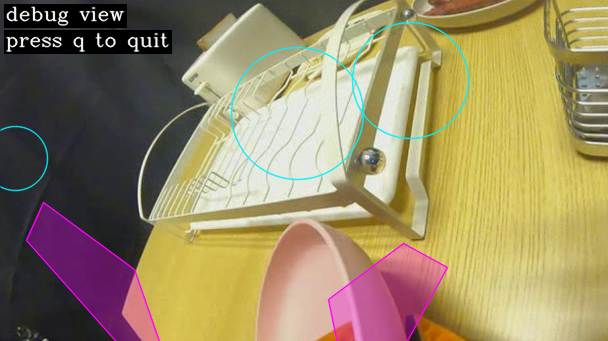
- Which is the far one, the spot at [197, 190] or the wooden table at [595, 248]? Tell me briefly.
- Farther: the spot at [197, 190]
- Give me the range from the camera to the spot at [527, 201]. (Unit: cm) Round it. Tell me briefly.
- About 17 cm from the camera.
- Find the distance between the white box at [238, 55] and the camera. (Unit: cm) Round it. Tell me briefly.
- 53 cm from the camera.
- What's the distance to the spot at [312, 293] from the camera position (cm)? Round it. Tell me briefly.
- Roughly 21 cm from the viewpoint.
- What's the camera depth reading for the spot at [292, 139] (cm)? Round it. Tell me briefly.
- Somewhere near 41 cm.
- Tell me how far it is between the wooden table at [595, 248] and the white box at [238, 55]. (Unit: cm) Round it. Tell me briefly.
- ~56 cm
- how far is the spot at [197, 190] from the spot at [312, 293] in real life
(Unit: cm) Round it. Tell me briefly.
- Roughly 39 cm.
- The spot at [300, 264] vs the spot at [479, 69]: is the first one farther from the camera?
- No.
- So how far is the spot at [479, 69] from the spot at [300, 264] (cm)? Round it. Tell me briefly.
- About 26 cm apart.
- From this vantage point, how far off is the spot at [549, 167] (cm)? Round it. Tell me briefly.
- Around 17 cm.
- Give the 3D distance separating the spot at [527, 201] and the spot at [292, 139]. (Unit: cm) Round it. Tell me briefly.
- The distance is about 29 cm.
